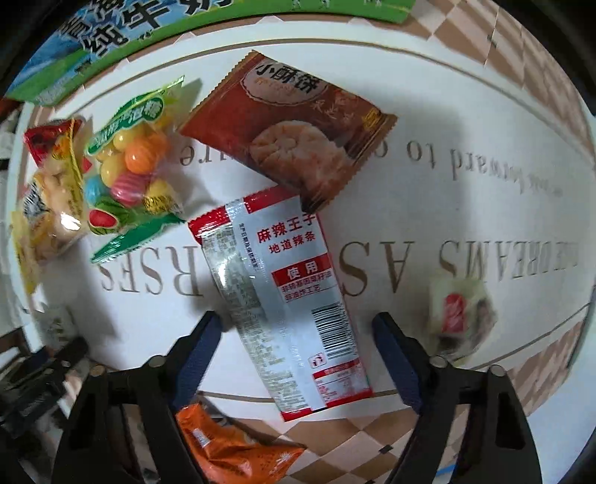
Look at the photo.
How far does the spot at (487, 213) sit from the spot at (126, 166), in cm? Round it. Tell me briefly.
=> Straight line: 20 cm.
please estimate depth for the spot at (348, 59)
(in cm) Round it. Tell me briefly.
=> Roughly 9 cm from the viewpoint.
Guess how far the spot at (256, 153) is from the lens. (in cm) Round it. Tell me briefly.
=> Depth: 10 cm.
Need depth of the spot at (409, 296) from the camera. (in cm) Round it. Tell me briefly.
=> Estimated at 11 cm.
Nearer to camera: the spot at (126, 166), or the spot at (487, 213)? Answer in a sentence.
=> The closer one is the spot at (126, 166).
